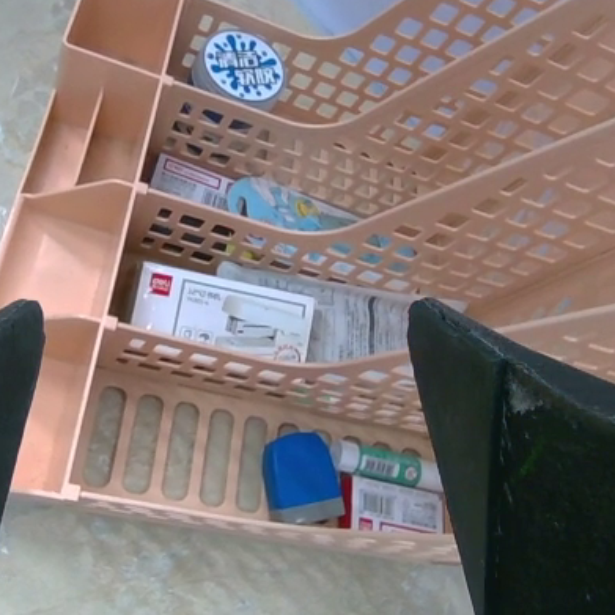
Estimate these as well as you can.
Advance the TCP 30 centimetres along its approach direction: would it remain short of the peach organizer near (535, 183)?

no

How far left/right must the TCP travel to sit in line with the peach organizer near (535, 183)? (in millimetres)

right by 148 millimetres

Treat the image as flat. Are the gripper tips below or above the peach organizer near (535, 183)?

below

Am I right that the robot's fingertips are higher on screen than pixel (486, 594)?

yes

